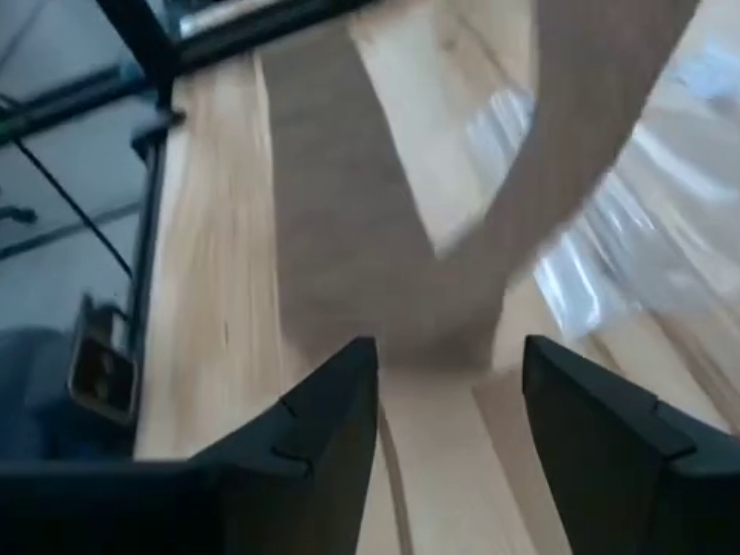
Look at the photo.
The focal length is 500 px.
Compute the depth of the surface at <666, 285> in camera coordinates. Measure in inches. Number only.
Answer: 9.7
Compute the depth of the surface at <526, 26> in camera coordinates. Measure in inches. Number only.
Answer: 17.5
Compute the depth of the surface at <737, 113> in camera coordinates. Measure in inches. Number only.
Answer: 11.9
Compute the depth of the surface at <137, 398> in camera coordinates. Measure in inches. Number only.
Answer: 12.0
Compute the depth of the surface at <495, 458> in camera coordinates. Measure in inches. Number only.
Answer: 8.7
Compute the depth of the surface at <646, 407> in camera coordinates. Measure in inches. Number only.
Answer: 2.7
